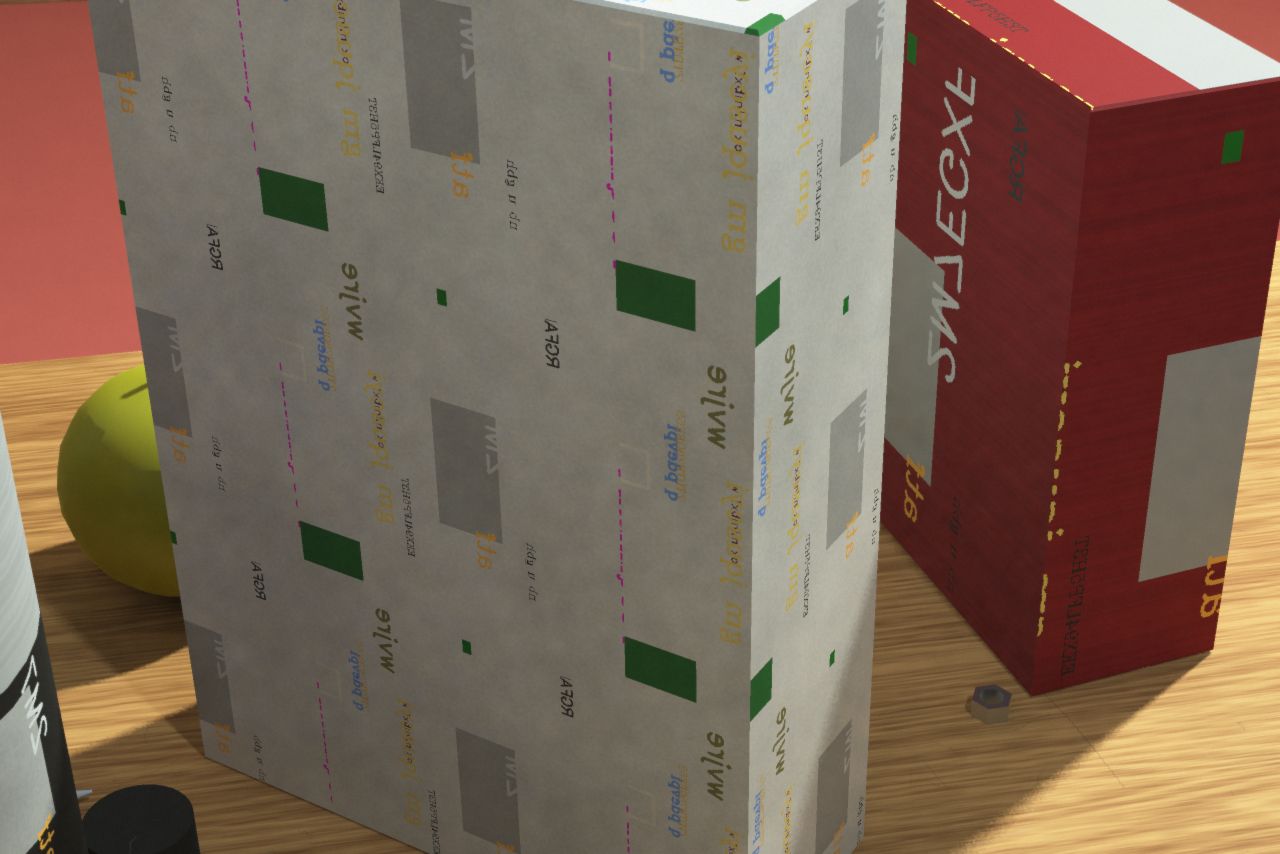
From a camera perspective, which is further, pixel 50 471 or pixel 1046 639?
pixel 50 471

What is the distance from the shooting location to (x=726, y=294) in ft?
1.254

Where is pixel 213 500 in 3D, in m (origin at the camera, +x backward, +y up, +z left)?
(-0.490, -0.017, 0.100)

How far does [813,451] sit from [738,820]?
83mm

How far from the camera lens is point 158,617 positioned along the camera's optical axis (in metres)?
0.595

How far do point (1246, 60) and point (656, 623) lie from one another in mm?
200

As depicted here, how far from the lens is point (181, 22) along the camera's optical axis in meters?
0.425

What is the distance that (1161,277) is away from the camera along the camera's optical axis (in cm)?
50.2

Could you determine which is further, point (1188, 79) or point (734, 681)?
point (1188, 79)

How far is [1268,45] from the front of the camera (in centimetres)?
295.9

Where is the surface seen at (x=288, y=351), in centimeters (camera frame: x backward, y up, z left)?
(-45.3, 1.6, 7.6)

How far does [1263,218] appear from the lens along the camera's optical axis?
1.656 feet

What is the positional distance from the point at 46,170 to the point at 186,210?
2.308 m

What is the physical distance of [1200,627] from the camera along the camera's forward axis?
0.567m

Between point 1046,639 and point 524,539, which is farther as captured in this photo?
point 1046,639

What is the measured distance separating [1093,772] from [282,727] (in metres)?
0.204

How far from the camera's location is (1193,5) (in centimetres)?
310.7

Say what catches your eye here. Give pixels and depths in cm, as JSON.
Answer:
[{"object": "nut", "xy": [991, 704], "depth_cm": 54.7}]
